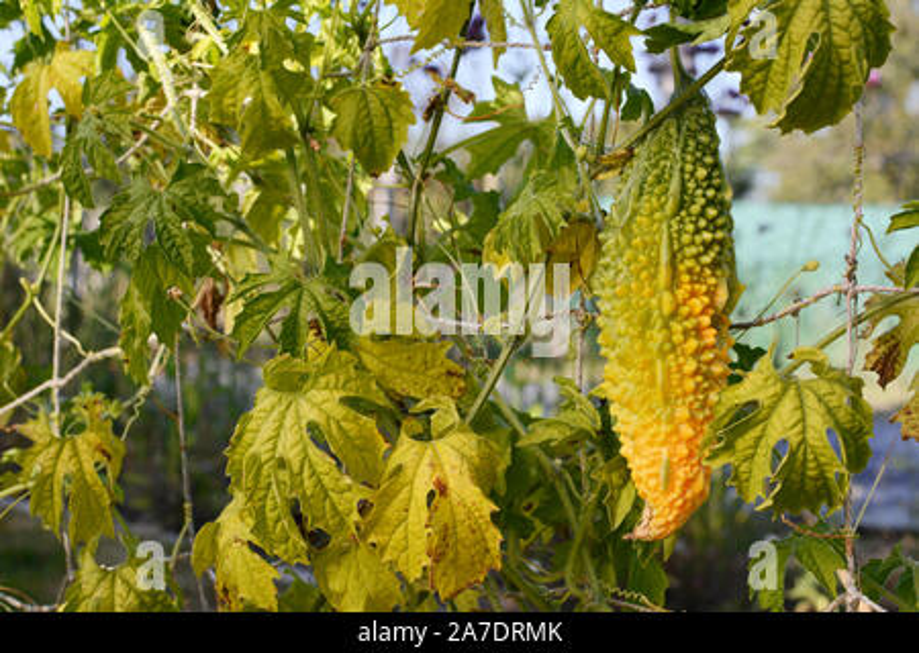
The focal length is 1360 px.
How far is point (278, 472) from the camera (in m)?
0.571
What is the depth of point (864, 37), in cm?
48.1
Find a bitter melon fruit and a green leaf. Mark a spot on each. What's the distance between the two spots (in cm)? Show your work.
Bitter melon fruit: at (668, 311), depth: about 49.7 cm
Green leaf: at (301, 460), depth: about 56.9 cm
Difference across the image: about 15.6 cm
Depth difference = 56.9 - 49.7 = 7.2 cm
Straight-line distance = sqrt(difference across the image^2 + depth difference^2) = sqrt(15.6^2 + 7.2^2) = 17.2 cm
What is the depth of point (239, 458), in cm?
57.3
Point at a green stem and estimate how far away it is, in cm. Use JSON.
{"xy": [427, 156], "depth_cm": 64.1}
